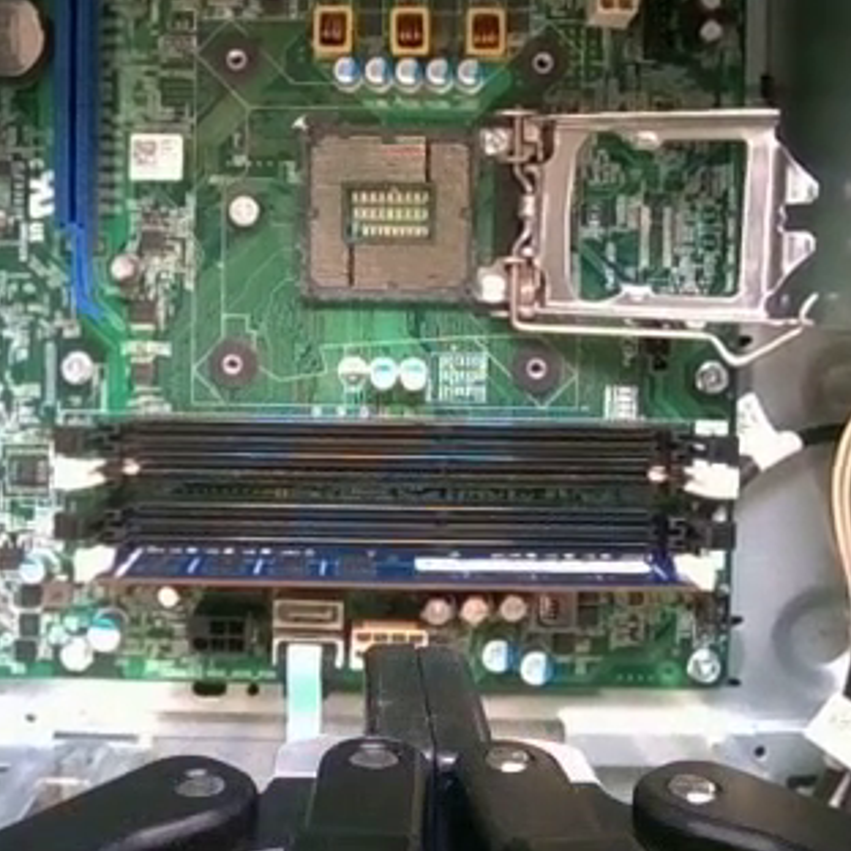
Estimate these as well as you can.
Tell me the distance from the viewpoint to the green motherboard @ (257, 91). 26.8 cm
Tell me the width of the empty processor socket @ (380, 205) in the real world. 4.0 cm
Please determine how far apart the ram @ (394, 565) and the green motherboard @ (257, 91) are. 12.0 cm
